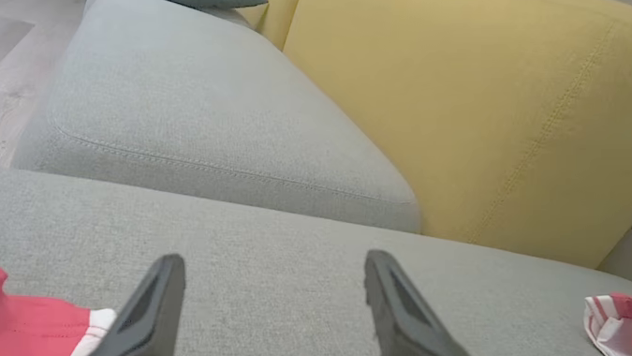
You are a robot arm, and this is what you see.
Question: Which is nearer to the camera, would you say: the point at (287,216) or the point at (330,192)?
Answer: The point at (287,216).

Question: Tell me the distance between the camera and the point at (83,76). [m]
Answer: Around 0.622 metres.

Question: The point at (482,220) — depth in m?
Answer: Around 0.690 metres.

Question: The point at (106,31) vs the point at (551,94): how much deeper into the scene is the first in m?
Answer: Around 0.224 metres.

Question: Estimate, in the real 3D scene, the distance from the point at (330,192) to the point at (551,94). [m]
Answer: Around 0.311 metres.

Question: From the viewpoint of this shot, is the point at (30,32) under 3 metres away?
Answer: Yes.

